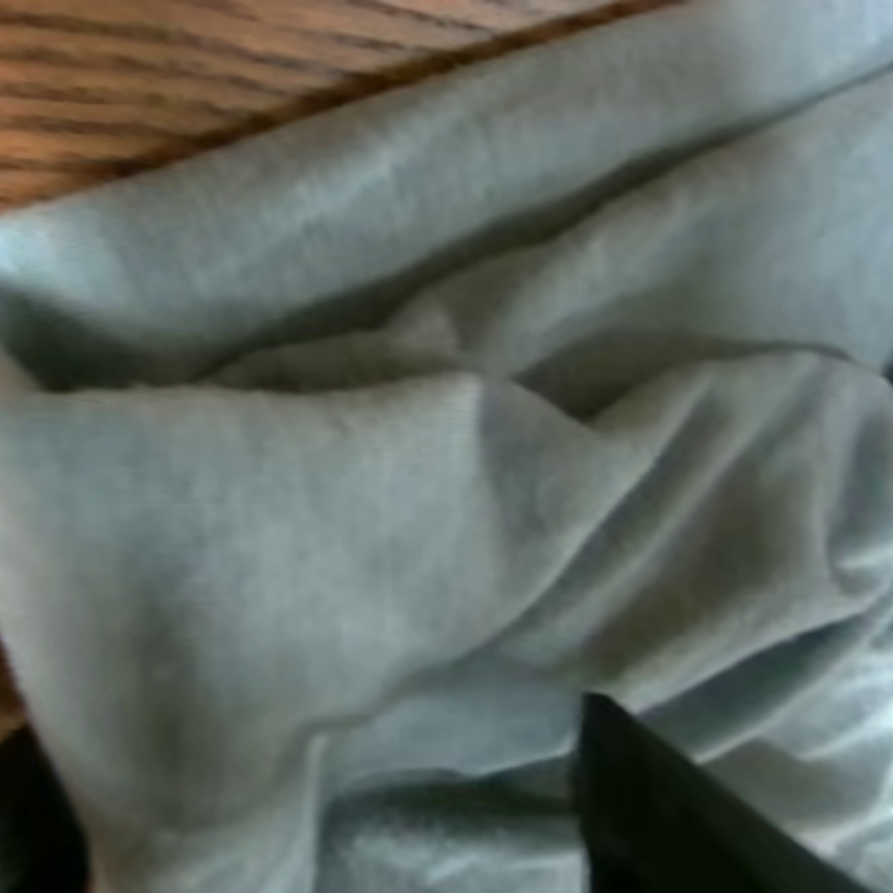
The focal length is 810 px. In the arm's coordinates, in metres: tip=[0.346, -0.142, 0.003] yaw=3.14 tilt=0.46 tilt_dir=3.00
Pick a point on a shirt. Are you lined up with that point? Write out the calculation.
Shirt: at (368, 497)
Spot straight below the gripper: (335, 733)
Gap right in the image ≈ 0.002 m
Gap up in the image ≈ 0.035 m
Image right, in the arm's axes = (cos(yaw), sin(yaw)) = (cos(3.14), sin(3.14)) = (-1.000, 0.002)
Image up, in the arm's axes = (-sin(yaw), cos(yaw)) = (-0.002, -1.000)
Move = gap right * image right + gap up * image up = 0.002 * (-1.000, 0.002) + 0.035 * (-0.002, -1.000) = (-0.002, -0.035) m
New position = tip + move = (0.346, -0.142) + (-0.002, -0.035) = (0.344, -0.177) m
Distance to move = sqrt((-0.002)^2 + (-0.035)^2) = 0.035 m
Lined up (within 0.02 m)? 0.035 >= 0.02, so no
